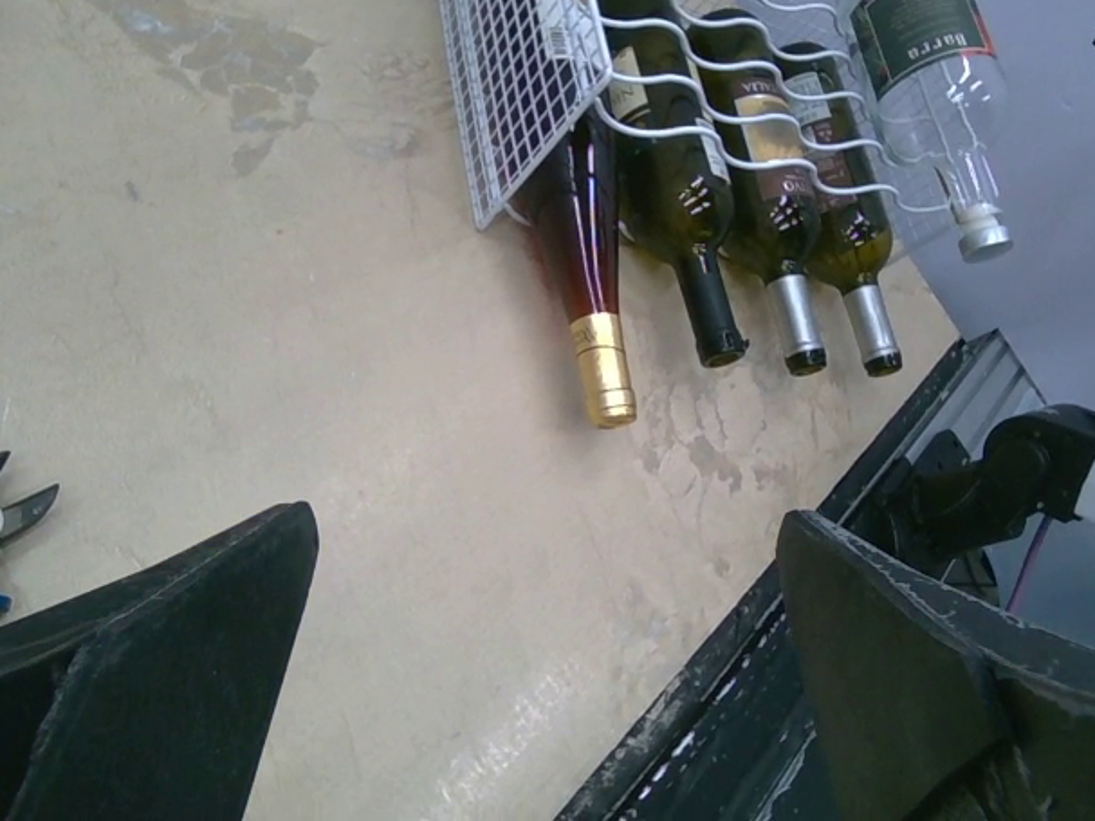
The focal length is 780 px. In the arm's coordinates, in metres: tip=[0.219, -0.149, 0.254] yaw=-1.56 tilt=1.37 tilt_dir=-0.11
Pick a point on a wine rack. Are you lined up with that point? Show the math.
Wine rack: at (527, 55)
Where the gripper would land if lowered vertically: (267, 678)
Gap right in the picture ≈ 0.059 m
Gap up in the picture ≈ 0.329 m
Picture right, in the arm's axes = (cos(yaw), sin(yaw)) = (cos(-1.56), sin(-1.56)) = (0.011, -1.000)
Picture up, in the arm's axes = (-sin(yaw), cos(yaw)) = (1.000, 0.011)
Move = gap right × picture right + gap up × picture up = 0.059 × (0.011, -1.000) + 0.329 × (1.000, 0.011) = (0.330, -0.055) m
New position = tip + move = (0.219, -0.149) + (0.330, -0.055) = (0.549, -0.204) m
Length of the move = √(0.330² + (-0.055)²) = 0.335 m
Lined up (within 0.02 m)? 0.335 ≥ 0.02, so no
